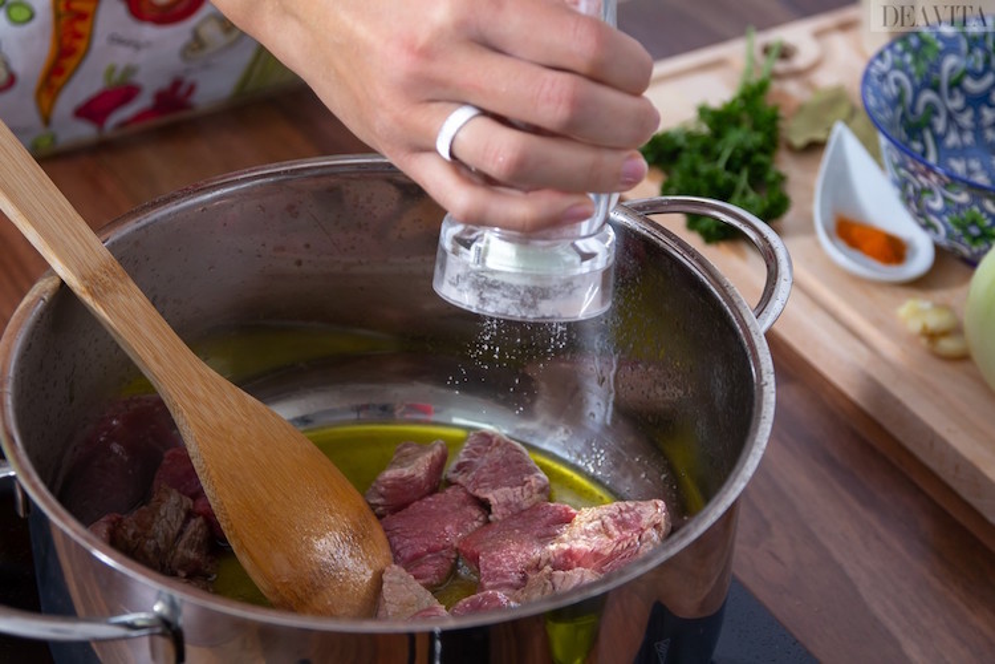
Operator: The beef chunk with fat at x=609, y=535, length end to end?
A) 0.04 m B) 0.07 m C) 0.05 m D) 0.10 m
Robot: C
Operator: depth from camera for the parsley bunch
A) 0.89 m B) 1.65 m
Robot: A
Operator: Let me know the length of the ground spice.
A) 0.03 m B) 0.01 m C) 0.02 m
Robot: A
